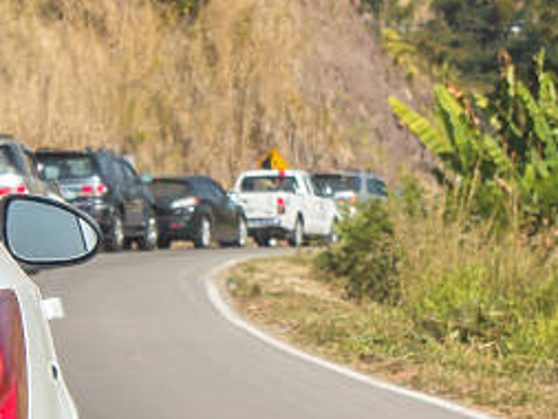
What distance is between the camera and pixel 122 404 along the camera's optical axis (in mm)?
10203

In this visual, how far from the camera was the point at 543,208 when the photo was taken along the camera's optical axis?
1536cm

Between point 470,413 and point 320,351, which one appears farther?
point 320,351

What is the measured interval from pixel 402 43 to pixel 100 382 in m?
47.3

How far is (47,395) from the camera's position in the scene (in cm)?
274

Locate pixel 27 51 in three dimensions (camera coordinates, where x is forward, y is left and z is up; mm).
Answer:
(40255, 6149, 3857)

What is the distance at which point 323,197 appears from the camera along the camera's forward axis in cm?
3908

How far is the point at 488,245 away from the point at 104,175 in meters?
16.1

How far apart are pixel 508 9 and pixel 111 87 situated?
22.0 metres

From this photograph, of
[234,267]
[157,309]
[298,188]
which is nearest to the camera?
[157,309]

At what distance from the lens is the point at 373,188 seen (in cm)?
3961

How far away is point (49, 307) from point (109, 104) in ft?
99.6

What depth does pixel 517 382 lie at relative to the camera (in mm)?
11203

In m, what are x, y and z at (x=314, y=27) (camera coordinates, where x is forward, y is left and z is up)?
(51.77, -1.10, 5.70)

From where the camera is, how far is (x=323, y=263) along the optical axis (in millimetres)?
20944

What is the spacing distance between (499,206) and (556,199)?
836 mm

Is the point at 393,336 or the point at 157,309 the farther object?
the point at 157,309

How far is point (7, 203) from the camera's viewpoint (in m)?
4.28

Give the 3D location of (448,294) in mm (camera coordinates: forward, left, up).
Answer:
(14012, -1431, -716)

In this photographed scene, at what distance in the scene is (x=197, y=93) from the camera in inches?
1782

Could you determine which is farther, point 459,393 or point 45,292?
point 45,292

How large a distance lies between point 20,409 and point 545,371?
30.2 feet

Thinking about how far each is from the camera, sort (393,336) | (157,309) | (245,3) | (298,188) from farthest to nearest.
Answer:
(245,3) > (298,188) > (157,309) > (393,336)
